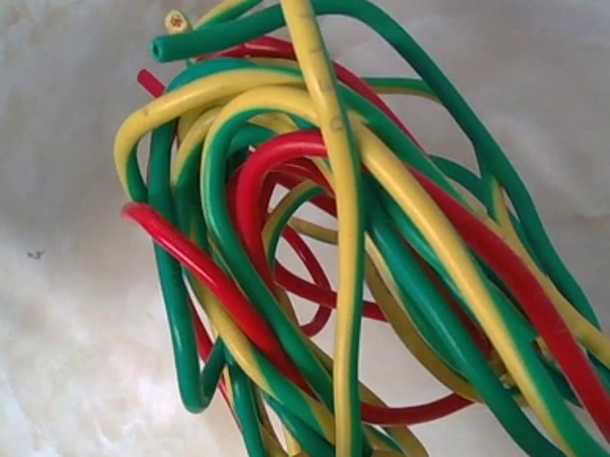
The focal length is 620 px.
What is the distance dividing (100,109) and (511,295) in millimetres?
195

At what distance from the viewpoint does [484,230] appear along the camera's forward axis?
0.066 m

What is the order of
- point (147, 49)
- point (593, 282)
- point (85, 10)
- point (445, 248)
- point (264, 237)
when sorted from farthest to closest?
point (85, 10) > point (147, 49) > point (593, 282) > point (264, 237) > point (445, 248)

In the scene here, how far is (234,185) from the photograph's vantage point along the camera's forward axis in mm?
84

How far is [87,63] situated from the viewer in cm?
23.8

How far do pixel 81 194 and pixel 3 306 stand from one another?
0.180 ft

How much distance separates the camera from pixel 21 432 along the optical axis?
0.721 feet

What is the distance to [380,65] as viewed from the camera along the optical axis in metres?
0.166

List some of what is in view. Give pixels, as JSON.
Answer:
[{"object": "cables", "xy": [364, 232]}]

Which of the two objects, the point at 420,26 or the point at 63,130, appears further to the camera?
the point at 63,130

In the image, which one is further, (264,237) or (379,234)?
(264,237)

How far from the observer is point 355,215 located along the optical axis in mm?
67

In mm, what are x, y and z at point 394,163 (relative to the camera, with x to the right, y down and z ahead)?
(9, -7, 65)

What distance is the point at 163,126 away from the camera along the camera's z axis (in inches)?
3.34

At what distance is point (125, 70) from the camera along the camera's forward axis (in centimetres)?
22.5

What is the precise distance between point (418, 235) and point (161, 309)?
140 millimetres

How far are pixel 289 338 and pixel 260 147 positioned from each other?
2.5 centimetres

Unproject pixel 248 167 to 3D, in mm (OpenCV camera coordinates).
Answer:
(-7, -8, 79)
